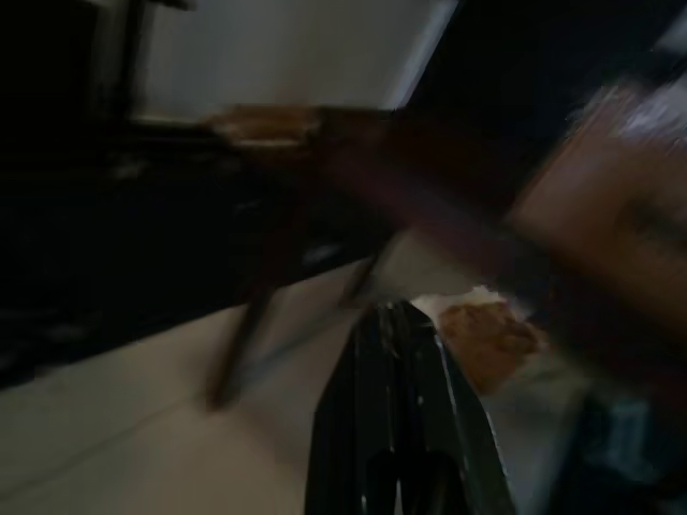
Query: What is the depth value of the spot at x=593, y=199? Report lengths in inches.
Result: about 18.6 in
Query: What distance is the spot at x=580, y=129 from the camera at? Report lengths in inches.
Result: about 18.2 in
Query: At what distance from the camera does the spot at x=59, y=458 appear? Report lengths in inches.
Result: about 31.1 in
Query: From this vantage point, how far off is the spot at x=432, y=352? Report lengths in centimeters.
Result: about 8.4 cm
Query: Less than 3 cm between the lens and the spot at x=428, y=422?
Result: no
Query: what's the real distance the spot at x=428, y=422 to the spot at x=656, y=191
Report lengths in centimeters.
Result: about 48.5 cm
